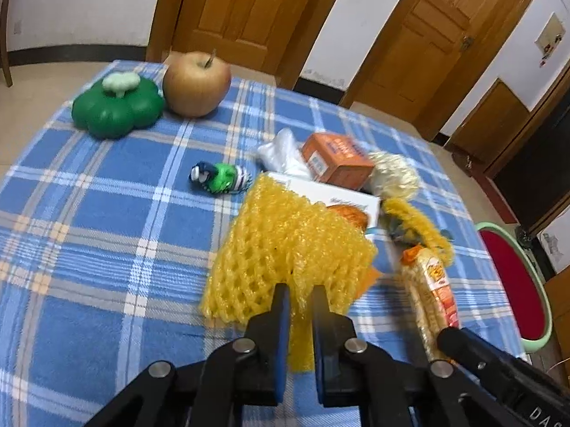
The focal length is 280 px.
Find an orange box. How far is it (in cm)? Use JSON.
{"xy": [336, 160], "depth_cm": 21.3}
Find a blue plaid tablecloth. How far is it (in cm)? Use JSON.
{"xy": [82, 261], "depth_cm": 12.5}
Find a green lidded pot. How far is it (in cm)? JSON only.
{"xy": [118, 106], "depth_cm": 18.4}
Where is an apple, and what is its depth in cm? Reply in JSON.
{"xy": [197, 82], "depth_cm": 21.4}
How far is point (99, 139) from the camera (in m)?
0.18
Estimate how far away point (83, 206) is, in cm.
14.5
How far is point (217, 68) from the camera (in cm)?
22.8
